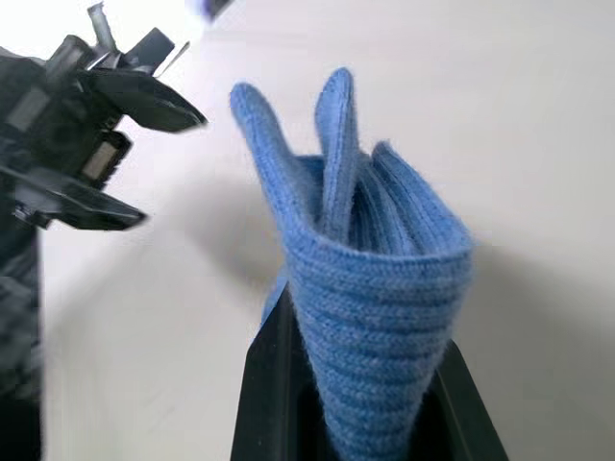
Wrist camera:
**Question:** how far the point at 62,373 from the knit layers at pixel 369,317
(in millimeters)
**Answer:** 307 mm

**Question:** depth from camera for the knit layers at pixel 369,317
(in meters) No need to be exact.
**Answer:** 0.05 m

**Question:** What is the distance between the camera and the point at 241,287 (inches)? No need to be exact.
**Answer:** 9 in

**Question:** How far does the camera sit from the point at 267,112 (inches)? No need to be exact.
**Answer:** 3 in

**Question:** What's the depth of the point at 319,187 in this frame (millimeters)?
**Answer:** 66 mm

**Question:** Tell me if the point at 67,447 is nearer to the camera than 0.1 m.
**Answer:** no

